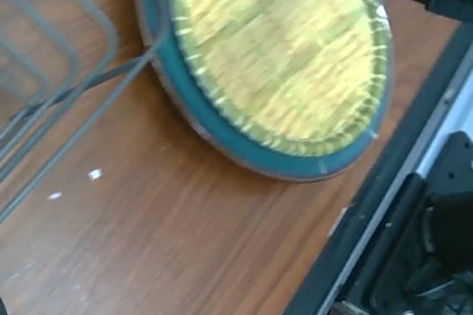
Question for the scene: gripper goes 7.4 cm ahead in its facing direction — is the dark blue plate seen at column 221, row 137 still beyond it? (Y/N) Y.
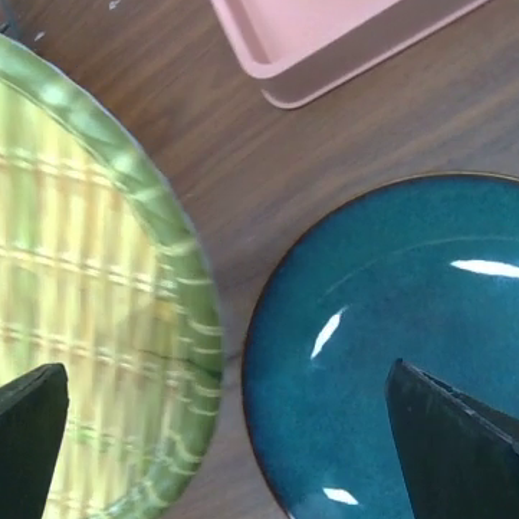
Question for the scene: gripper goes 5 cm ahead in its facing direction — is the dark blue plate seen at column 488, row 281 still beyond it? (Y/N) Y.
